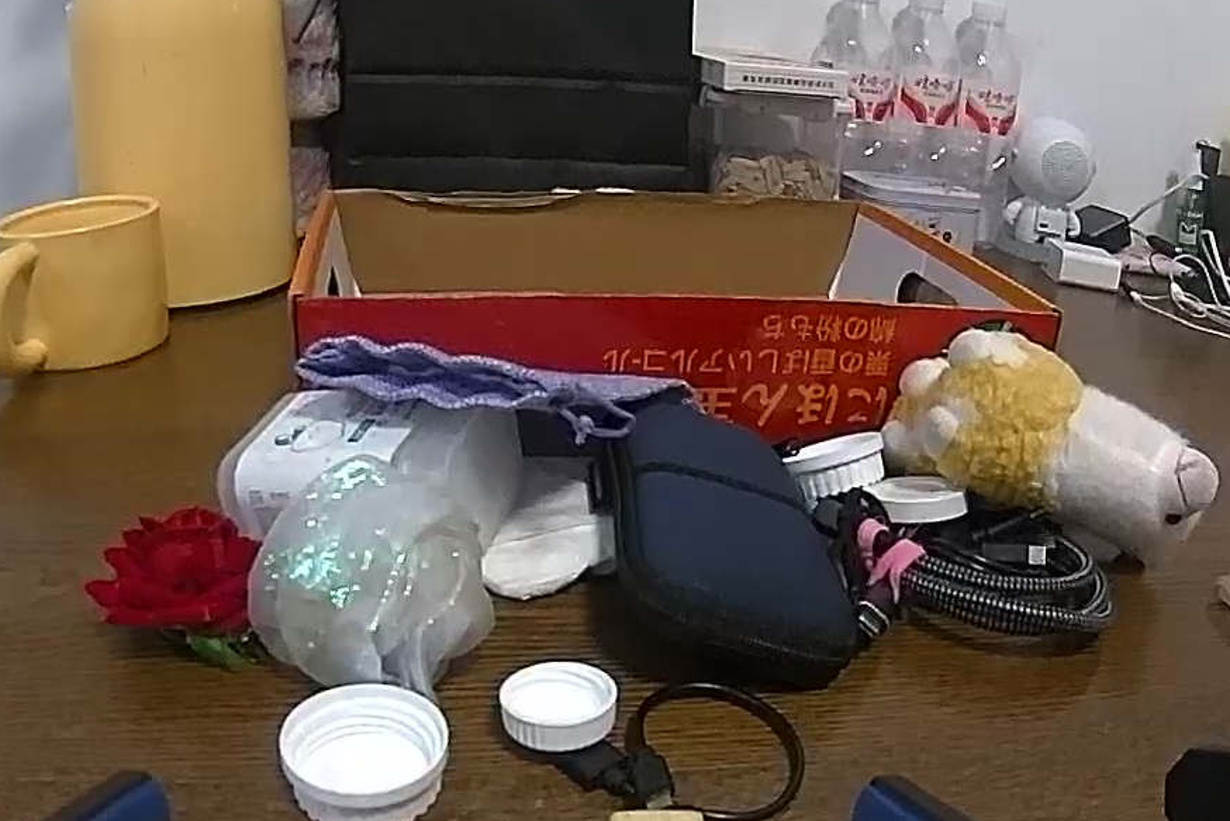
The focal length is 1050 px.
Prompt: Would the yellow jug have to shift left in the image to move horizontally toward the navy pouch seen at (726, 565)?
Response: No

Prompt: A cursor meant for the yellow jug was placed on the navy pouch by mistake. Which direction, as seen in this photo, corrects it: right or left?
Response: Left

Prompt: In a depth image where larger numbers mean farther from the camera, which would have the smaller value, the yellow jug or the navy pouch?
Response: The navy pouch

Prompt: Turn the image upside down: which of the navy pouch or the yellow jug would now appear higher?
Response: The navy pouch

